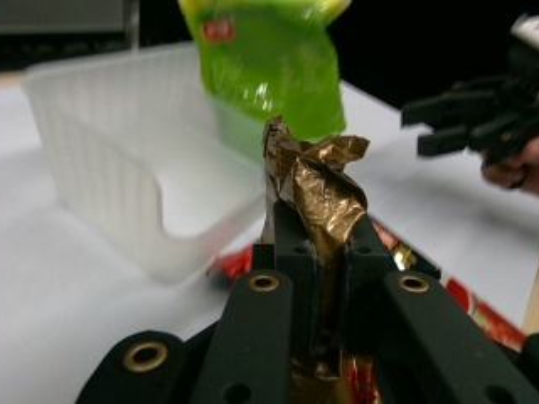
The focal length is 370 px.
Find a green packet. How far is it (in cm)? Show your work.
Pixel: (277, 64)
Opposite edges: (201, 69), (337, 69)
Size in pixels = 337 - 201 = 136 px
Actual size ~ 12.2 cm
Distance = focal length * actual size / size in pixels = 370 * 12.2 / 136 = 33.2 cm
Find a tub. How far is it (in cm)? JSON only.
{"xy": [120, 152], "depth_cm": 19.0}
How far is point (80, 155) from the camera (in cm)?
21.7
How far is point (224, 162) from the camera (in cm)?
26.8
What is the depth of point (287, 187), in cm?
10.5
